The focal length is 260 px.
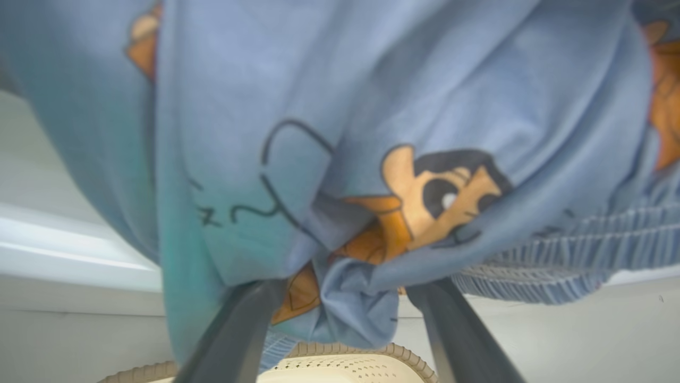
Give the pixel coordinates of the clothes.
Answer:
(372, 132)

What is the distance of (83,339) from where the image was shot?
0.644 feet

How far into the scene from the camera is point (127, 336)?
0.21 metres
